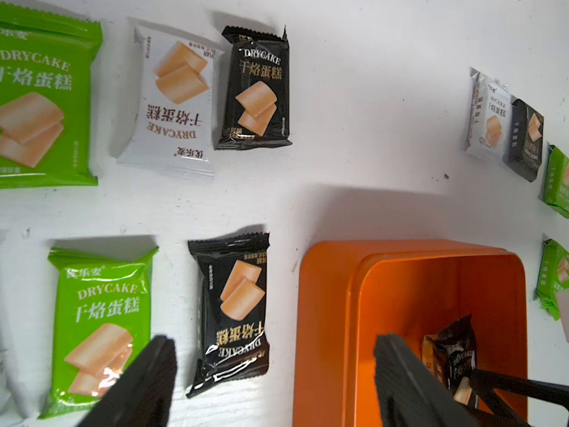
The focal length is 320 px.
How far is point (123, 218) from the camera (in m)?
0.181
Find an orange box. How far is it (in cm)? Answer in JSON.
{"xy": [375, 288], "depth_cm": 26.3}
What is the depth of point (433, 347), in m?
0.265
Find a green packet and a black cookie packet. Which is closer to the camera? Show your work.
Green packet: at (38, 47), depth ≈ 15.3 cm
Black cookie packet: at (526, 138), depth ≈ 36.5 cm
Compare the depths: 15.3 < 36.5
Closer to the camera: green packet
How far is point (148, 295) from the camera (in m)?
0.171
